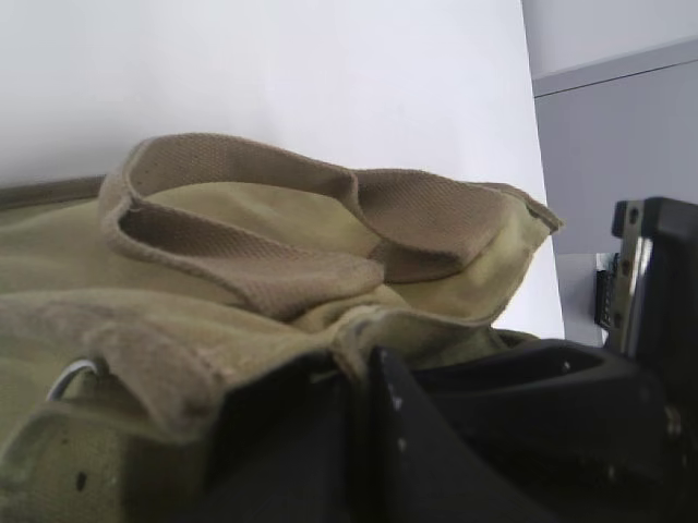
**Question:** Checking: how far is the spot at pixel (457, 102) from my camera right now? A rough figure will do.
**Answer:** Around 0.53 m.

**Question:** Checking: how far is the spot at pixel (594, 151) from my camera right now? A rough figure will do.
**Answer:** Around 0.83 m.

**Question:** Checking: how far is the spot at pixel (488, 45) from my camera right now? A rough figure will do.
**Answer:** Around 0.57 m.

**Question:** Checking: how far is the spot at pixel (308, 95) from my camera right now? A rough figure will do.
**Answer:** Around 0.38 m.

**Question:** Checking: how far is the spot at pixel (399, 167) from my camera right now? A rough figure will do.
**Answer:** Around 0.46 m.

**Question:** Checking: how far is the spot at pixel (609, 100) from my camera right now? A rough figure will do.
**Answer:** Around 0.79 m.

